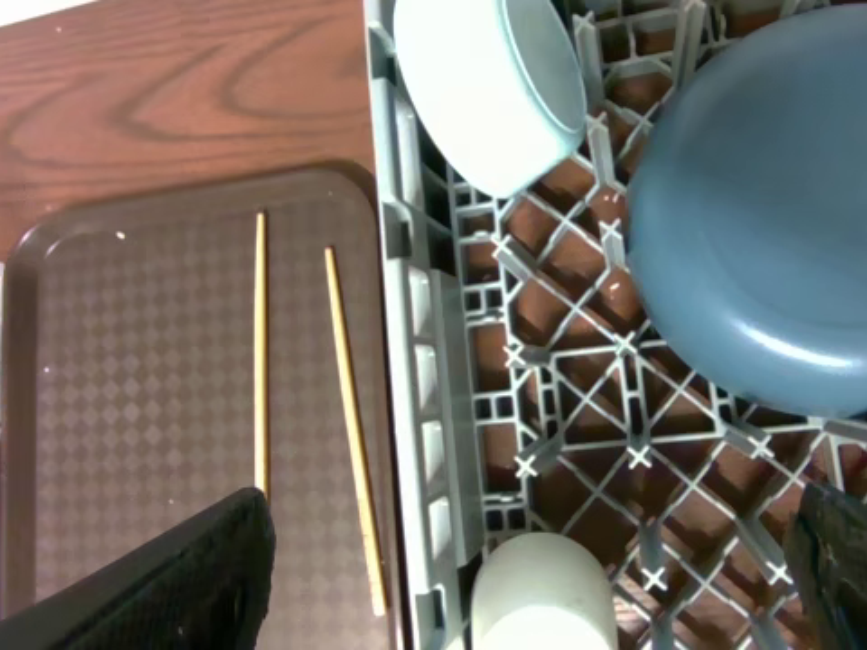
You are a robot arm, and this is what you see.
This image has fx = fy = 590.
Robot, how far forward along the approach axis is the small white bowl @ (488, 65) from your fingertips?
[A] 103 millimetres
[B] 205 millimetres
[B] 205 millimetres
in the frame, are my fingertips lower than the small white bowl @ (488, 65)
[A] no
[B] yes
[B] yes
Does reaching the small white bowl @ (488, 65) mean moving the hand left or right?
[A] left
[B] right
[A] left
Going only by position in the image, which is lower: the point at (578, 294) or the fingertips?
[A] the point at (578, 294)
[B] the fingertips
[B] the fingertips
